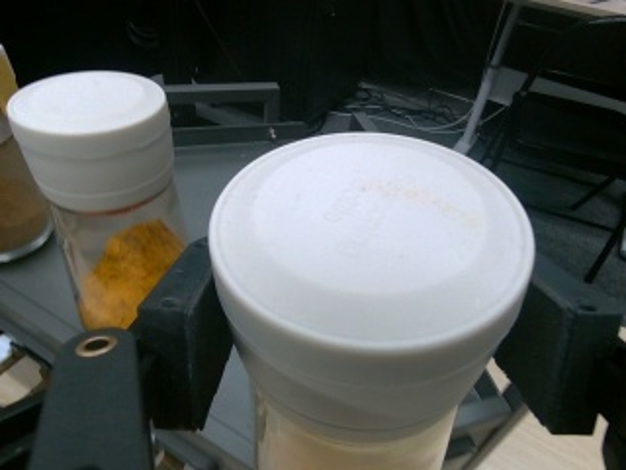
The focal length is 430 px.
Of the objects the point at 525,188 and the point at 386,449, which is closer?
the point at 386,449

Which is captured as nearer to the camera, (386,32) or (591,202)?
(591,202)

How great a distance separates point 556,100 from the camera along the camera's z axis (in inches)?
64.29

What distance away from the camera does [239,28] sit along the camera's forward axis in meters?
1.945

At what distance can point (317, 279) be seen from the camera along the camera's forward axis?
0.061m

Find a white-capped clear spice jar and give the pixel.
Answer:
[370, 294]

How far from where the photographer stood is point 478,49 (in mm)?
2500

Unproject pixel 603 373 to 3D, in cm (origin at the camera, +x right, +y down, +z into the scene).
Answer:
(4.7, 2.2, 6.8)

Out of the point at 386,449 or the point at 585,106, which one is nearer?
the point at 386,449

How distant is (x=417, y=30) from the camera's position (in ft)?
8.364

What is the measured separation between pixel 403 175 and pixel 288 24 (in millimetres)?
2008

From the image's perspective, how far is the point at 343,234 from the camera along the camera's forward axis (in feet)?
0.219

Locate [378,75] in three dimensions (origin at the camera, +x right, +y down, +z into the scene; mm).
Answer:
(429, -1046, 2781)

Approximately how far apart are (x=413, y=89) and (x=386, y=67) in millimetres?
231

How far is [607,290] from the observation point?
4.937ft

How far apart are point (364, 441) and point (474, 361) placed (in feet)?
0.082

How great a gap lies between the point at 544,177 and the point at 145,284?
2273mm

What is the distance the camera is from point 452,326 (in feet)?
0.185
